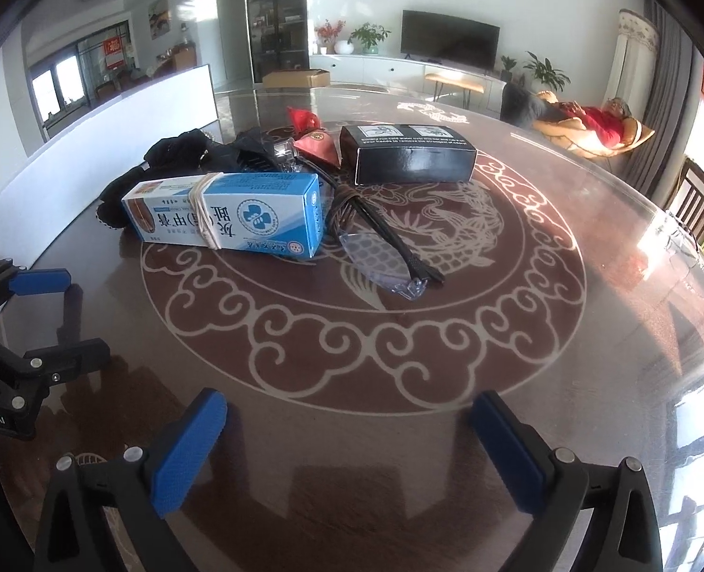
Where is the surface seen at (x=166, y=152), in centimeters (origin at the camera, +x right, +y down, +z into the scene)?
(-14.0, -10.6, 17.2)

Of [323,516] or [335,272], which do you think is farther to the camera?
[335,272]

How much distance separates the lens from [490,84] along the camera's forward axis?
1.875 m

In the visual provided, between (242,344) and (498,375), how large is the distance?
122 mm

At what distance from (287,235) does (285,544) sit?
14.4 cm

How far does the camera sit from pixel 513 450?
70 mm

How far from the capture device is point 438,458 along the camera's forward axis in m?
0.097

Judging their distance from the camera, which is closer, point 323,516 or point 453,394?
point 323,516

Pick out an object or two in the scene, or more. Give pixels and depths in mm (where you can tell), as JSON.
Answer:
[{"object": "black rectangular carton", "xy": [414, 154], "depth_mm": 203}, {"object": "dark brown round glass-topped table", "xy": [508, 314]}, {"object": "red cloth sachet", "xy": [317, 144], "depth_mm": 224}]

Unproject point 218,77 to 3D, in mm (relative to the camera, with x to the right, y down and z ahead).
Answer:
(-1978, -3213, 3217)

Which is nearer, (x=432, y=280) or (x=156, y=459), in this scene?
(x=156, y=459)

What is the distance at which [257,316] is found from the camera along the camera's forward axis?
139 mm

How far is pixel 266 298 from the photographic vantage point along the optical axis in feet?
0.482

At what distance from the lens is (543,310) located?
0.145 metres

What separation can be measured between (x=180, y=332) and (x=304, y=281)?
0.073m

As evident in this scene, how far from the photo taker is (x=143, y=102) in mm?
241

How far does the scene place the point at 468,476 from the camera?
91mm

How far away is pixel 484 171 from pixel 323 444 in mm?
275
